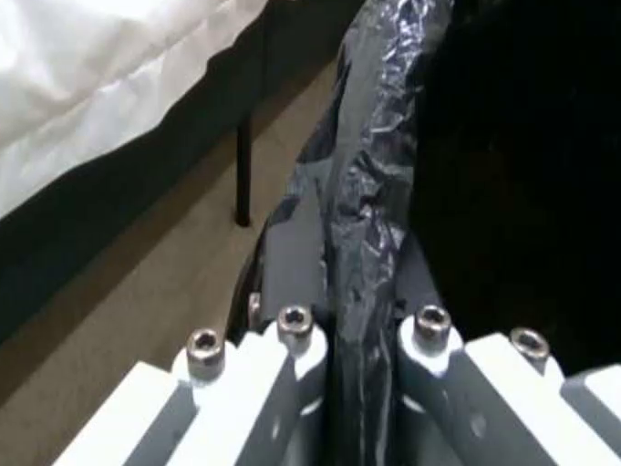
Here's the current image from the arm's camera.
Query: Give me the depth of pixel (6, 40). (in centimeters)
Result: 23.3 centimeters
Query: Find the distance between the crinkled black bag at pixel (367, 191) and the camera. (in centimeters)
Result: 10.7 centimeters
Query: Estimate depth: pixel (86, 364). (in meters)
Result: 0.591 meters
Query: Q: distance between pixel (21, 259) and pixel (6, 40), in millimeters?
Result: 168 millimeters
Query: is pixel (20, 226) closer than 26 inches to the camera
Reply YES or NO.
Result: YES
